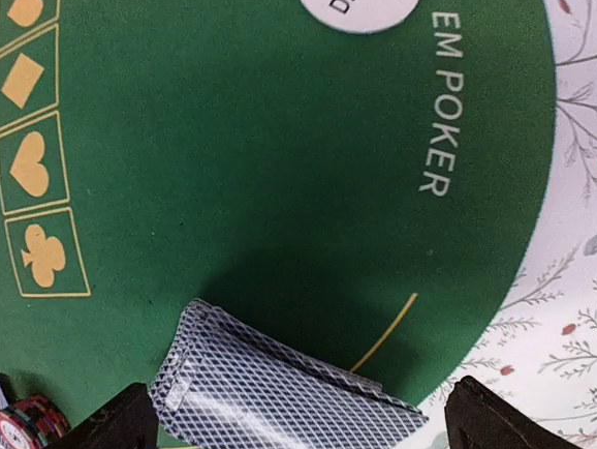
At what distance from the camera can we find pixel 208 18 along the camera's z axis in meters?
0.117

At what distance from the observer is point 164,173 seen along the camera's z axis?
0.130 meters

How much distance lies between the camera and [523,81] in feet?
0.359

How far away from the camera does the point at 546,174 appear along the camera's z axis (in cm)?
11.5

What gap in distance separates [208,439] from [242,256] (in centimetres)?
7.2

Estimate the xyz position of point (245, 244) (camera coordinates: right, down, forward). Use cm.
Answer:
(-2.0, 0.8, 13.1)

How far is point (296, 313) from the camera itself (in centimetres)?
13.5

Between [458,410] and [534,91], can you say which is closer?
[458,410]

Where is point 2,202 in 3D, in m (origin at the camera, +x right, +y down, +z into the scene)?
(-0.158, -0.012, 0.142)

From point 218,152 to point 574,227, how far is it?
15.1 centimetres

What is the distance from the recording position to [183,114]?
0.125 metres

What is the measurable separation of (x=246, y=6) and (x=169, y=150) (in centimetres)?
6.3

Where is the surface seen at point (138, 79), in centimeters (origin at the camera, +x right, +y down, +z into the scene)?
(-6.4, -5.8, 12.4)

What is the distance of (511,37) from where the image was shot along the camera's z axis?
106 mm

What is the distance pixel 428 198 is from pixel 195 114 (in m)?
0.091

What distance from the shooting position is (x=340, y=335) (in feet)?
0.442

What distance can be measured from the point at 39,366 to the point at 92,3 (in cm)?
19.9

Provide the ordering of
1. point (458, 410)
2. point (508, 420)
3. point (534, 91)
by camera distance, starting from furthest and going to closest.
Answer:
point (534, 91)
point (458, 410)
point (508, 420)

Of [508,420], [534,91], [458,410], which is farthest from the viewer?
[534,91]

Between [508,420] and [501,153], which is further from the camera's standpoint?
[501,153]

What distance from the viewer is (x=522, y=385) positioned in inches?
5.26

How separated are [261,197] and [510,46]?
11.4cm
